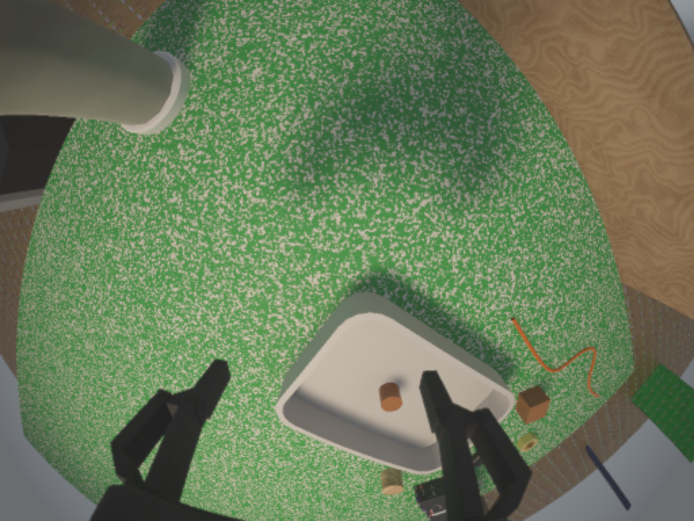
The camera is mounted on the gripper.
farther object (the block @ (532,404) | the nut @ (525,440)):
the nut
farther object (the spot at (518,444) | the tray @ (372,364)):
the spot at (518,444)
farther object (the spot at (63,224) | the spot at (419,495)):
the spot at (419,495)
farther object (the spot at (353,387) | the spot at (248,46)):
the spot at (353,387)
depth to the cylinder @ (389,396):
276 millimetres
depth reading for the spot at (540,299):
279 millimetres
